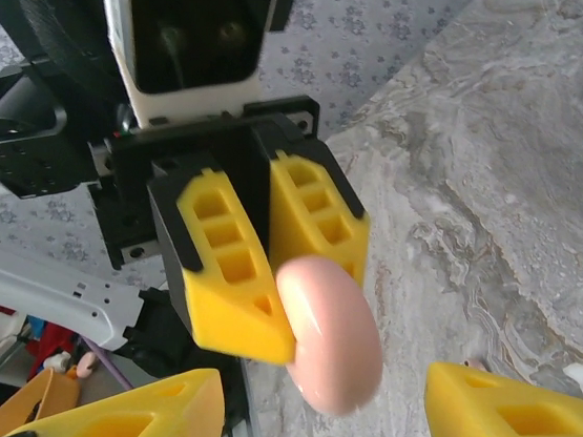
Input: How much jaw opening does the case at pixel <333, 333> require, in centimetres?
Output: 2
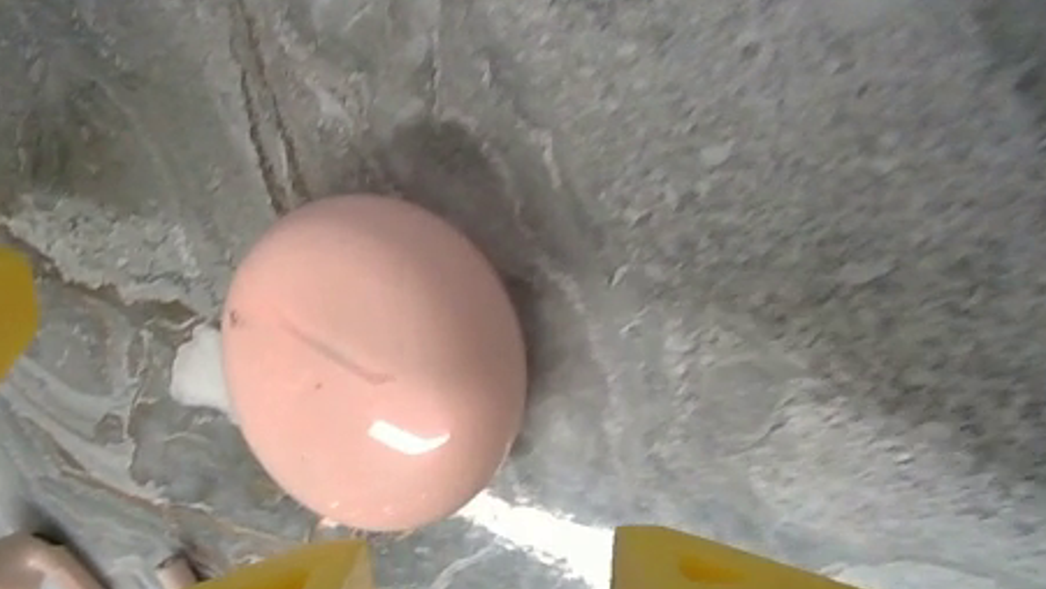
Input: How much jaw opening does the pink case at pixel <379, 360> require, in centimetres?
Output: 5
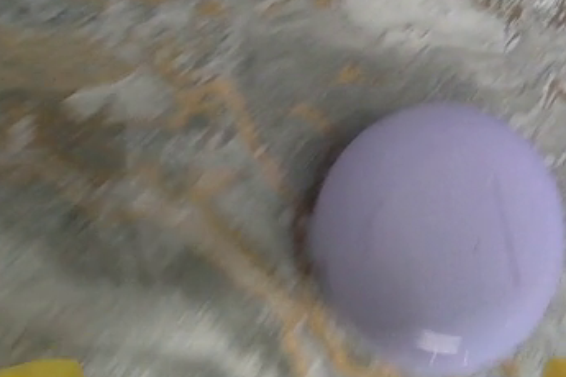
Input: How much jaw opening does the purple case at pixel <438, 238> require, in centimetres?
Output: 5
